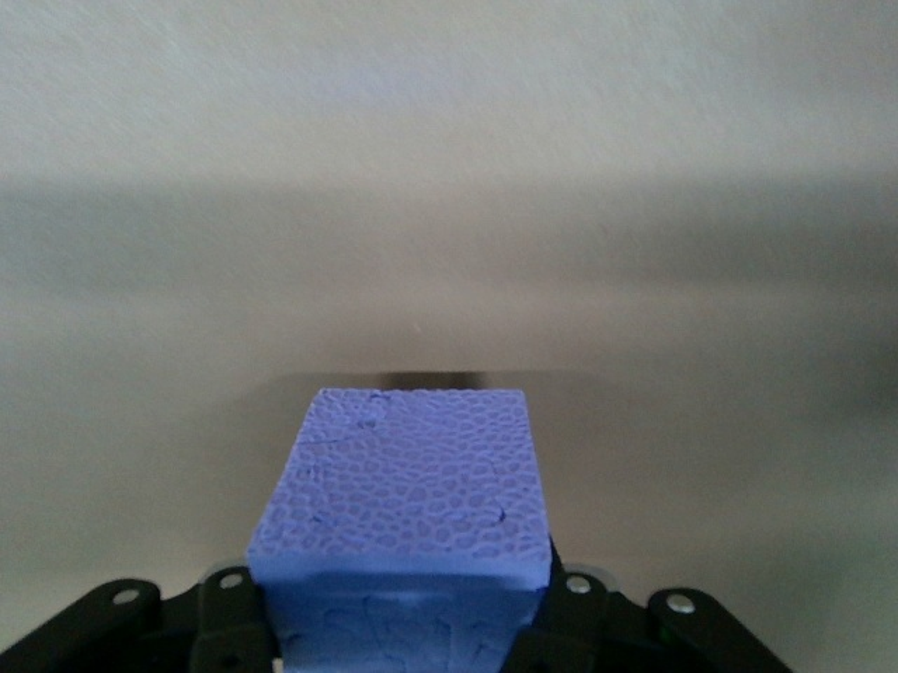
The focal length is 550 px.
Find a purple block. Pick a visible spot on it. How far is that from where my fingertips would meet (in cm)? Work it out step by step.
Where the fingertips would meet: at (419, 547), depth ≈ 16.4 cm
Purple block: at (400, 554), depth ≈ 10.1 cm
Forward = object depth − fingertip depth = 10.1 − 16.4 = -6.3 cm
Right of the fingertips ≈ 0.0 cm
Down from the fingertips ≈ -2.3 cm
Straight-line distance = √(forward² + right² + down²) = √((-6.3)² + 0.0² + (-2.3)²) = 6.7 cm
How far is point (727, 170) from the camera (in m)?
0.15
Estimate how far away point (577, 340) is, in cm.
17.3
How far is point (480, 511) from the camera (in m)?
0.11
